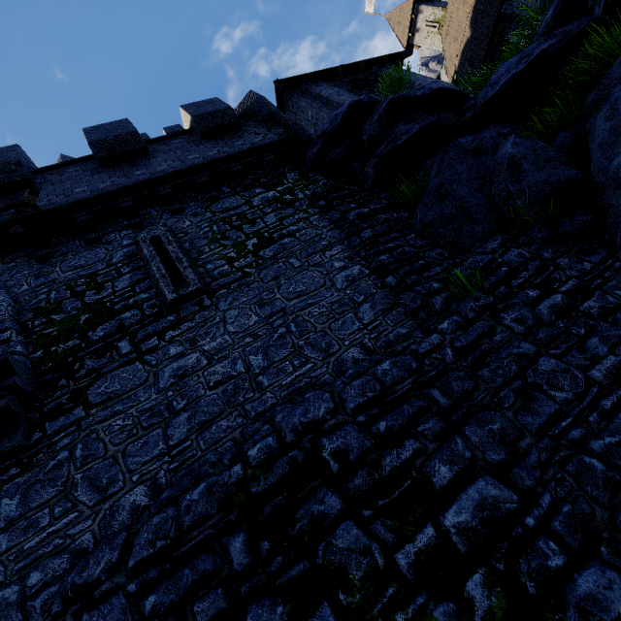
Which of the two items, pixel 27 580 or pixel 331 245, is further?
pixel 331 245

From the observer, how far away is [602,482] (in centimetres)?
327

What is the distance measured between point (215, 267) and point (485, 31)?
20.2 metres

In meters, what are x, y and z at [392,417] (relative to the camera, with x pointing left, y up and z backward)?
(-1.03, -1.35, -3.90)

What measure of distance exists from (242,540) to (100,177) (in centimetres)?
932

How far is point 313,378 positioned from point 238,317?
1.85 meters

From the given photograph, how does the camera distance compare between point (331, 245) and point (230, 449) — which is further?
point (331, 245)

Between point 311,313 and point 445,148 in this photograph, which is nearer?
point 311,313

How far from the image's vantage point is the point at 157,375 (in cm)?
496

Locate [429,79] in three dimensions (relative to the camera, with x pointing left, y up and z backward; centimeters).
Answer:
(-496, 967, -1297)

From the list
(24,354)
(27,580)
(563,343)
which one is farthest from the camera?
(24,354)

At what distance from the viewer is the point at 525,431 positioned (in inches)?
148

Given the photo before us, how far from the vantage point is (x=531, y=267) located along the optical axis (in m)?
5.43

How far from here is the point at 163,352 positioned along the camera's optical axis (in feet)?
17.1

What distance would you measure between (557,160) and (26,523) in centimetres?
1023

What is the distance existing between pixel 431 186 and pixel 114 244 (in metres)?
7.37

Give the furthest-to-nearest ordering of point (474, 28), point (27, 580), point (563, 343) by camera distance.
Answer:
1. point (474, 28)
2. point (563, 343)
3. point (27, 580)

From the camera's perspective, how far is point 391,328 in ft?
17.6

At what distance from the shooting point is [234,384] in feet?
15.8

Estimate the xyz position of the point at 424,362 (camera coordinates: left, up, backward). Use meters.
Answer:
(-1.70, -0.77, -4.62)

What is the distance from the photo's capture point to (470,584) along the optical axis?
2.76 meters

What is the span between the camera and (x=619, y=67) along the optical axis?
19.7ft

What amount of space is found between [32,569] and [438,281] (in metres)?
6.81
